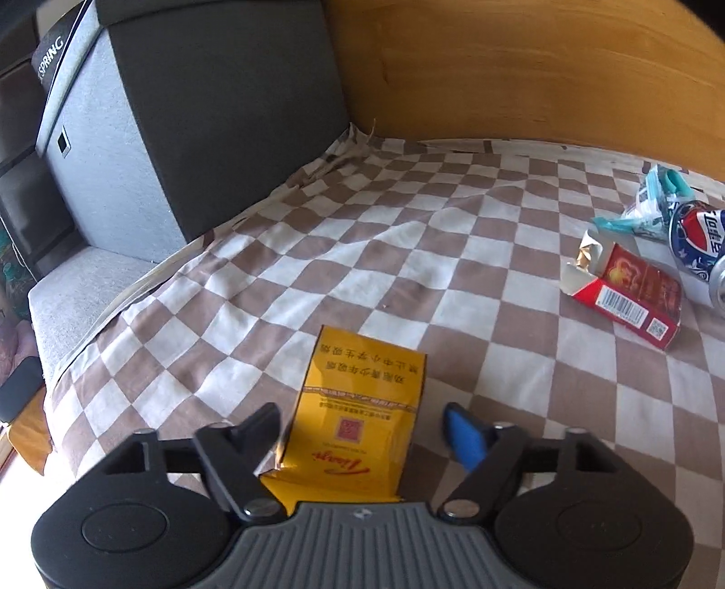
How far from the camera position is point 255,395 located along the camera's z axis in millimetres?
189

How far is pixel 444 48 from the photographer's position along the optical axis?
1.137 ft

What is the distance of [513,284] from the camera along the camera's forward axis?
0.219 meters

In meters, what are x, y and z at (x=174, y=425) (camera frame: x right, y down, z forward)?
(-0.115, 0.058, 0.178)

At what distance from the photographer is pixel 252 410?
181mm

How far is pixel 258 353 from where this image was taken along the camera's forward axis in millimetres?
215

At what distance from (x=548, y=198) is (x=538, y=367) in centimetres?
23.9

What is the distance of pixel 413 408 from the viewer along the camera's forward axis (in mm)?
133

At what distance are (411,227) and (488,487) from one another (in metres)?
0.264

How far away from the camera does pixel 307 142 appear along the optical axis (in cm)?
42.4

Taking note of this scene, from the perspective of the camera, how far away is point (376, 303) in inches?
9.11

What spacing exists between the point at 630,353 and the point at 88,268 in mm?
812

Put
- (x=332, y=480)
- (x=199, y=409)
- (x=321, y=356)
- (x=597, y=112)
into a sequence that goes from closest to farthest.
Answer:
(x=332, y=480) < (x=321, y=356) < (x=199, y=409) < (x=597, y=112)

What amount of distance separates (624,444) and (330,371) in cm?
14.8

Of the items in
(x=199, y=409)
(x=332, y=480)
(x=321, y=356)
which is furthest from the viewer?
(x=199, y=409)

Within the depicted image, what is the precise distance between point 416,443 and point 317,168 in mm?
411

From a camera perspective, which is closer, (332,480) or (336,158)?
(332,480)

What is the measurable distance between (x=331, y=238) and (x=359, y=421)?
22.2 centimetres

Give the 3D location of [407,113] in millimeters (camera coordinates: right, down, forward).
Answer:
(71, -345, 453)

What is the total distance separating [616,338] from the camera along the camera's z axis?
0.547 feet

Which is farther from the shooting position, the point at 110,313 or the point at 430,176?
the point at 430,176

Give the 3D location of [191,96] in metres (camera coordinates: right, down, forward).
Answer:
(-0.181, -0.248, 0.260)

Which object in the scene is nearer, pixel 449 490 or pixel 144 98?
pixel 449 490
